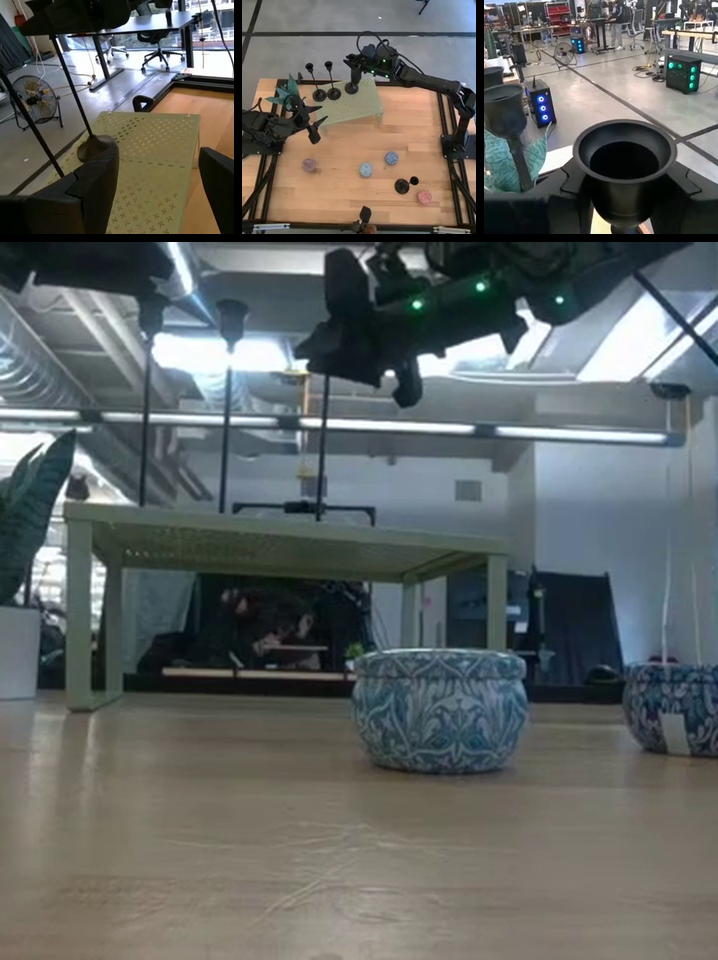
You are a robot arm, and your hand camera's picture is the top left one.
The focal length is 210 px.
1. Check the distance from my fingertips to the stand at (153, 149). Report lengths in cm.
Approximately 24 cm.
